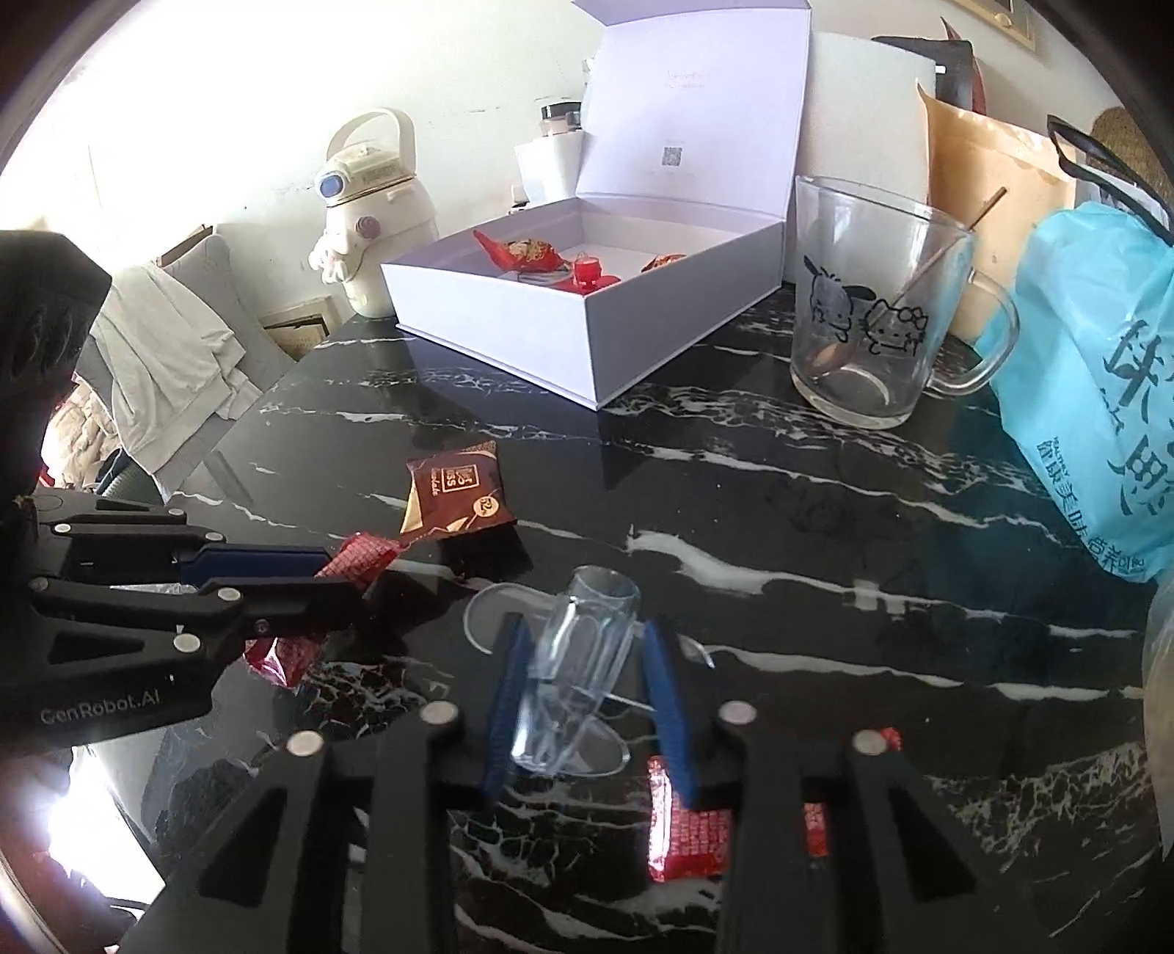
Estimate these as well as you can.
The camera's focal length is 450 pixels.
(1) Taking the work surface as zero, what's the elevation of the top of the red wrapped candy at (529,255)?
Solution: It reaches 47 mm.
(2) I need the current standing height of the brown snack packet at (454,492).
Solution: It's 16 mm tall.
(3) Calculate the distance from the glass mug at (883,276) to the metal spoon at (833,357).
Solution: Roughly 48 mm.
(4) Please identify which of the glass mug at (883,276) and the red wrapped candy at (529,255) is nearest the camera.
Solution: The glass mug is in front.
